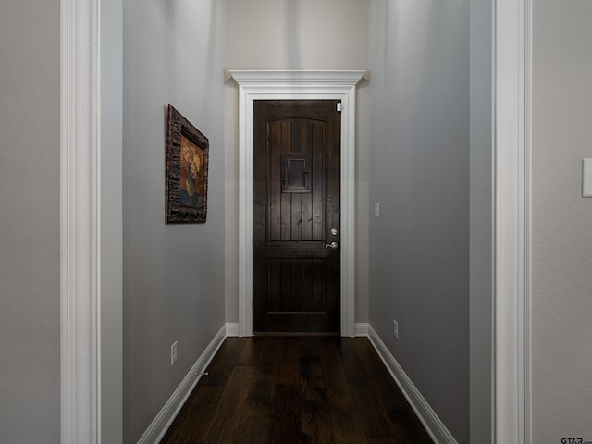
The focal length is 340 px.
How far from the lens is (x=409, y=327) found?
215 cm

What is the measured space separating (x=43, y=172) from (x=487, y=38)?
4.29ft

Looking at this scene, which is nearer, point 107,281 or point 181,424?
point 107,281

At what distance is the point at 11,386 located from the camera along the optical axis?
94cm

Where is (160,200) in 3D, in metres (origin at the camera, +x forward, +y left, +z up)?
(1.80, 0.72, 0.12)

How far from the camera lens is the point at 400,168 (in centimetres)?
238

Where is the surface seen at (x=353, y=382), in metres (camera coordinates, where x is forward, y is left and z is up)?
(2.34, -0.40, -1.11)

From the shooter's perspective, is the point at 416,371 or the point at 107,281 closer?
the point at 107,281

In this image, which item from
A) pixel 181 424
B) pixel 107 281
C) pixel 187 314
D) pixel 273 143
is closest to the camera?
pixel 107 281

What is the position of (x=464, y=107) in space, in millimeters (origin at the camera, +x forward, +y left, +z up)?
(1452, -722, 489)

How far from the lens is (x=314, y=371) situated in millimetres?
2508

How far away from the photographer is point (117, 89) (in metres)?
1.03

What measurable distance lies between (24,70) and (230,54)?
270 cm

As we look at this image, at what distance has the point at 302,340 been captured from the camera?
3180mm

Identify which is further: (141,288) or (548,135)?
(141,288)

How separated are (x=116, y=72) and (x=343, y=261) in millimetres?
2644

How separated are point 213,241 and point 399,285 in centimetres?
154

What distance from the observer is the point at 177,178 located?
1.99m

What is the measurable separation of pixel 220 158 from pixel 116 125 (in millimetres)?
2129

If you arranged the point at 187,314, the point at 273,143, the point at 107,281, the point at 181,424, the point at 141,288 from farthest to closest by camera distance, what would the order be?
the point at 273,143, the point at 187,314, the point at 181,424, the point at 141,288, the point at 107,281

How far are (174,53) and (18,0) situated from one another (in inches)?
45.9

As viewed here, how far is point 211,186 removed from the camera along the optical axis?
2826mm

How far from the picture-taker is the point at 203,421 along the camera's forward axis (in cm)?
188
